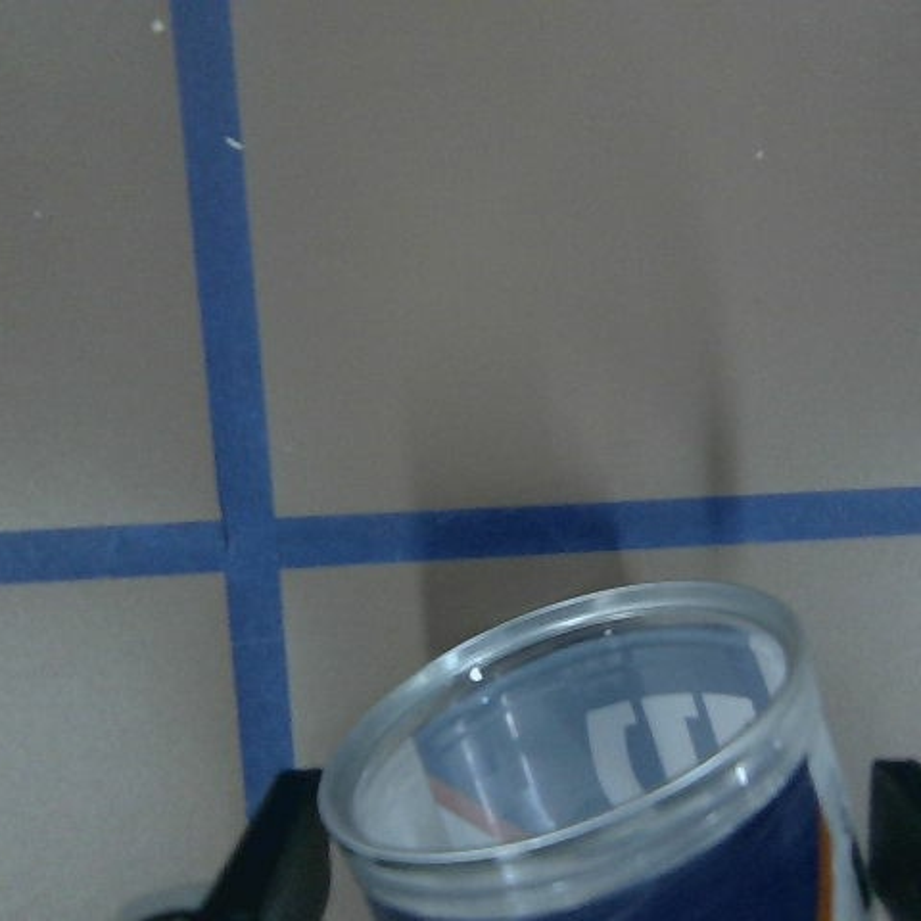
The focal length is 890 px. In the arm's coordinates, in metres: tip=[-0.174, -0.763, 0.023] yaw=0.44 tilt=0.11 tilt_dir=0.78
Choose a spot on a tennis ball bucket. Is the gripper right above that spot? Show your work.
Tennis ball bucket: at (613, 756)
Going straight down, the gripper lands at: (591, 784)
Error right in the image ≈ 0.004 m
Error up in the image ≈ 0.005 m
Image right, in the arm's axes = (cos(yaw), sin(yaw)) = (cos(0.44), sin(0.44)) = (0.905, 0.426)
Image up, in the arm's axes = (-sin(yaw), cos(yaw)) = (-0.426, 0.905)
Move = error right × image right + error up × image up = 0.004 × (0.905, 0.426) + 0.005 × (-0.426, 0.905) = (0.001, 0.006) m
Target = tip + move = (-0.174, -0.763) + (0.001, 0.006) = (-0.173, -0.757) m
Length of the move = √(0.001² + 0.006²) = 0.006 m
Lined up (within 0.02 m)? 0.006 < 0.02, so yes
